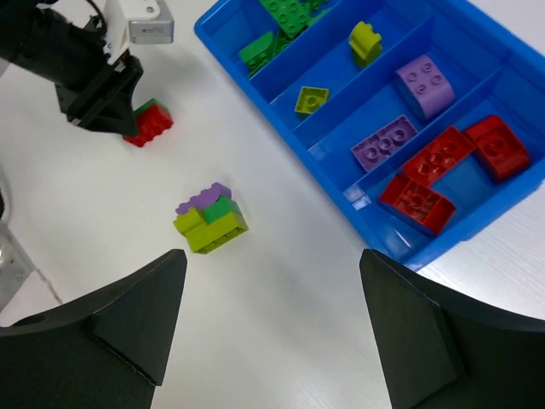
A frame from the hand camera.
Were the photo reflected across its vertical midline, where would the green lego @ 364,42 end up, right or left?
Answer:
left
To group a napkin with the blue tray @ 495,72, which side of the photo, right or left, should it be placed on?
Answer:
right
Suppose someone pokes the purple lego @ 427,89 so it slides right in the picture; does it go away from the centre or toward the centre of the frame?
Answer:
away from the centre
